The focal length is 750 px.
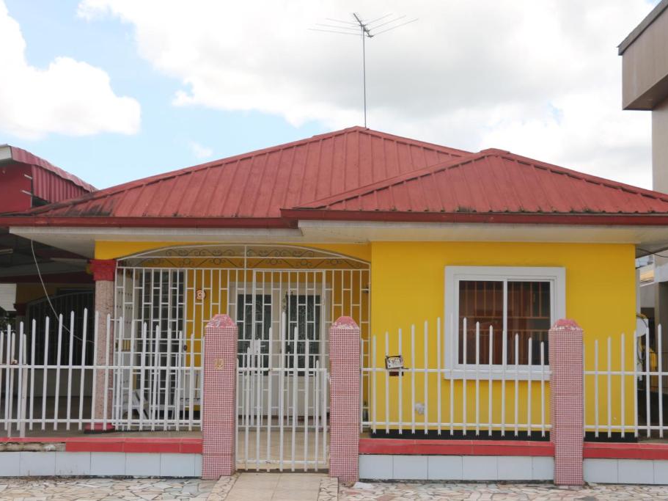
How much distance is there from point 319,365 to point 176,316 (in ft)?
7.28

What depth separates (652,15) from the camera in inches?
571

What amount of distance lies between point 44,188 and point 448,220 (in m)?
5.50

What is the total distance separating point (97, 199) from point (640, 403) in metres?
9.86

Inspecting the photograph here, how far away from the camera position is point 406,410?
873cm

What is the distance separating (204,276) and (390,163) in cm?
330

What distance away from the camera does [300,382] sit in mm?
11159

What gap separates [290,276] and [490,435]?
387cm

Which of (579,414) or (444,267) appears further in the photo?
(444,267)

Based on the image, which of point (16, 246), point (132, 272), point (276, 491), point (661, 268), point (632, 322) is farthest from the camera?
point (661, 268)

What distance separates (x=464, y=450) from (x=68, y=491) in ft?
12.5

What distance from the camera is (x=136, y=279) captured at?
10772 mm

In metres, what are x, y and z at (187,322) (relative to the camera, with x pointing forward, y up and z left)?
(10.87, -1.04, 2.12)

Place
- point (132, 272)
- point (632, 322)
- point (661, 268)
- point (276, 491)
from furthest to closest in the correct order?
1. point (661, 268)
2. point (132, 272)
3. point (632, 322)
4. point (276, 491)

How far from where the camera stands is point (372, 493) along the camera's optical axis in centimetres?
701

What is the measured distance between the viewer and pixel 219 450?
290 inches

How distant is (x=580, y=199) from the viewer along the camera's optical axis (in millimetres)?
8474

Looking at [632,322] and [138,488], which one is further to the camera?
[632,322]

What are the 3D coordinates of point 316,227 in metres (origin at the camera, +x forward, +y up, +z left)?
(8.33, 0.25, 0.20)

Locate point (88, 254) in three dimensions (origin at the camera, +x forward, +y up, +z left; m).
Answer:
(11.47, -0.06, 3.74)

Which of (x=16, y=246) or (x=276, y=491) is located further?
(x=16, y=246)

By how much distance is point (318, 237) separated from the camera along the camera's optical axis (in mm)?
9208

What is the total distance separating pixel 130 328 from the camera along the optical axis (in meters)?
10.4
